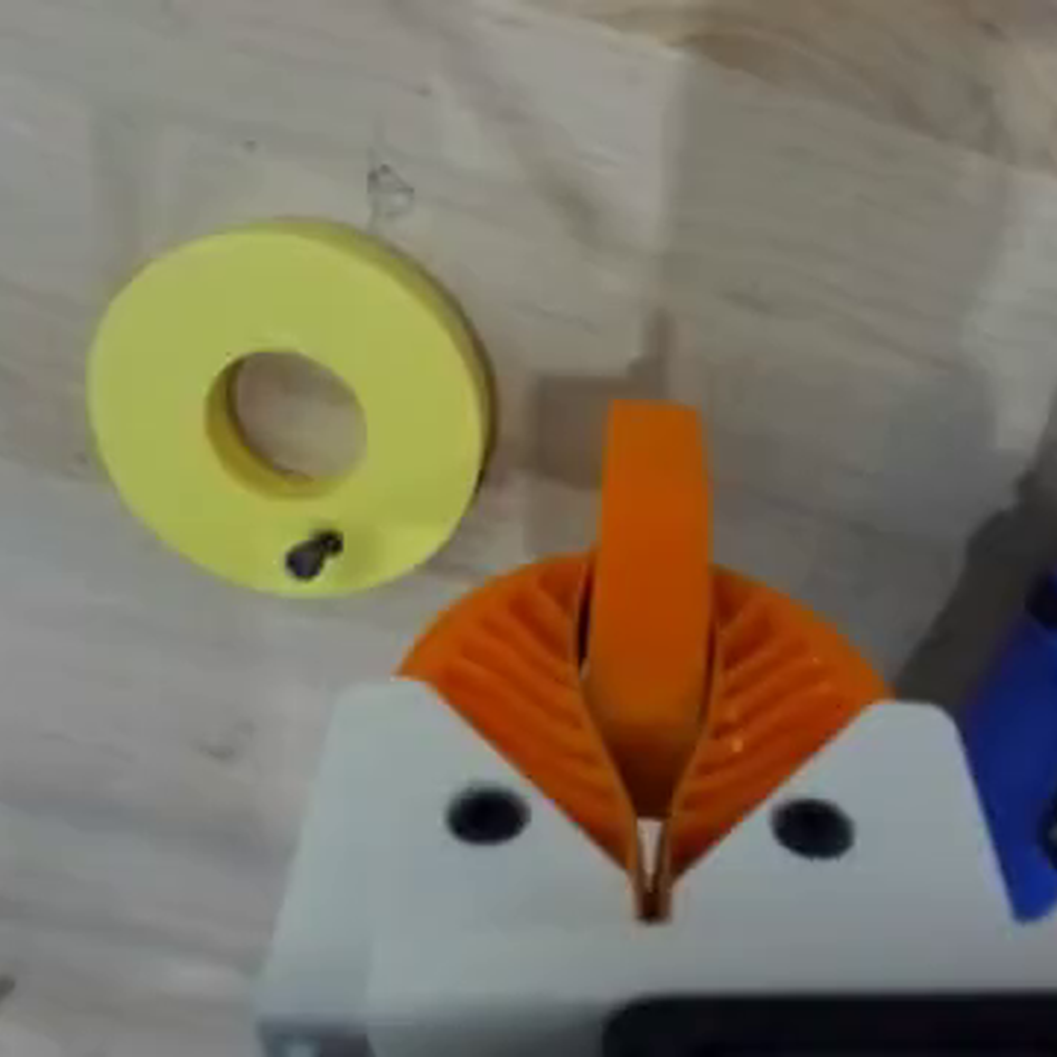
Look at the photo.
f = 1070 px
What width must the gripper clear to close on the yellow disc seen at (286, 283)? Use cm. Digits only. 9.0
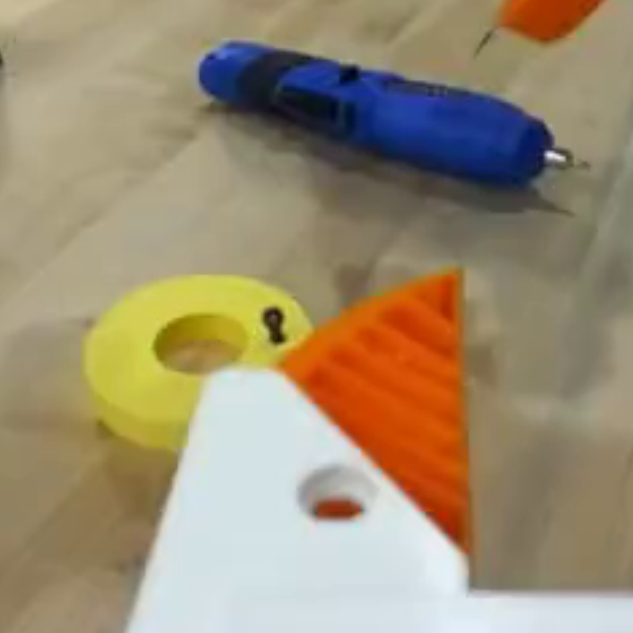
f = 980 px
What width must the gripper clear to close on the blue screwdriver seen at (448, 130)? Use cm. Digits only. 4.2
